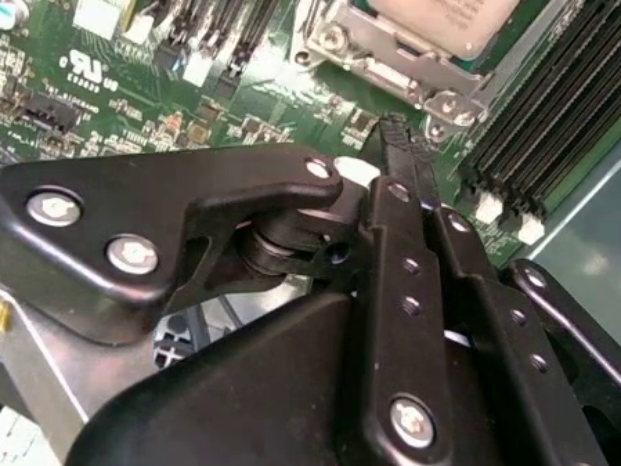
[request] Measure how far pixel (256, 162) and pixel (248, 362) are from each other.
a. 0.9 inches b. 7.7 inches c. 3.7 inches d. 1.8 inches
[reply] d. 1.8 inches
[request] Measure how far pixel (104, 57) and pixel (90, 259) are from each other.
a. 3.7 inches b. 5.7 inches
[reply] b. 5.7 inches
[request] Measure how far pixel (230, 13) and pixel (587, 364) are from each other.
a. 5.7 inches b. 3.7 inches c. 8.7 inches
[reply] a. 5.7 inches
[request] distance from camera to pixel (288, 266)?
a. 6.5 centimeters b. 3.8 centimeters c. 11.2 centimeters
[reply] c. 11.2 centimeters
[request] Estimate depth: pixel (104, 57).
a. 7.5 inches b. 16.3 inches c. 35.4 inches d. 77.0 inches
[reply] a. 7.5 inches
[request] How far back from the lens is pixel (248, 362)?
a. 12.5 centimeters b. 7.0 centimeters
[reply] b. 7.0 centimeters
